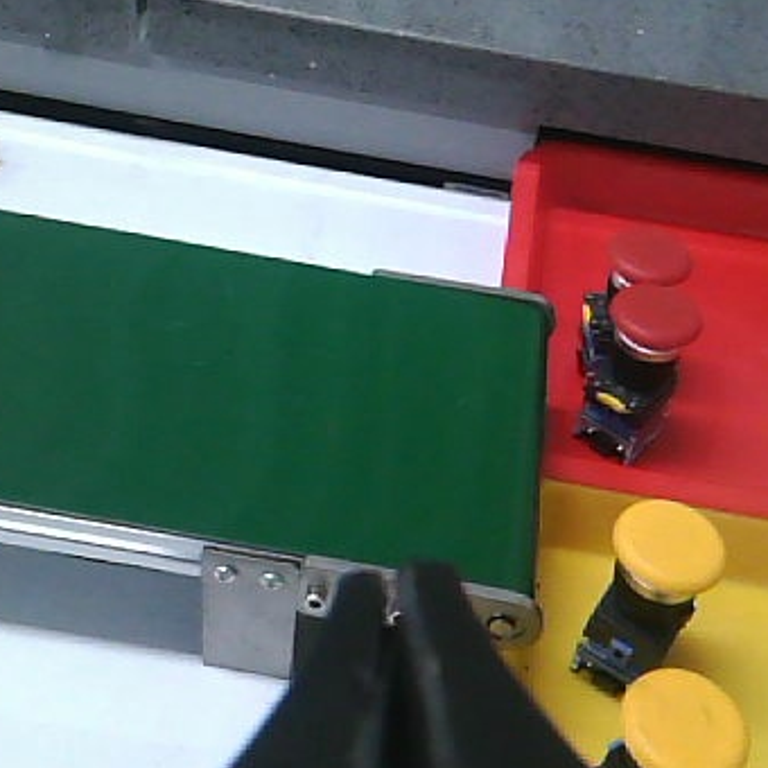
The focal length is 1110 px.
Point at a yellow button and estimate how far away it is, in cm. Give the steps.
Location: (683, 728)
Endpoints: (624, 731), (746, 731)
Size in the image = 746 − 624 = 122 px
Real size ≈ 3.6 cm
Distance from the camera = focal length × real size ÷ size in the image = 1110 × 3.6 ÷ 122 = 32.8 cm
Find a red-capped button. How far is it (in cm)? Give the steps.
Location: (649, 254)
Endpoints: (610, 257), (687, 253)
Size in the image = √((687 − 610)² + (257 − 253)²) = 77 px
Real size ≈ 3.5 cm
Distance from the camera = focal length × real size ÷ size in the image = 1110 × 3.5 ÷ 77 = 50.5 cm
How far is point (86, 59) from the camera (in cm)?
62.8
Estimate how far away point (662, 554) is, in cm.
37.1
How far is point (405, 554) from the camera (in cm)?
37.0
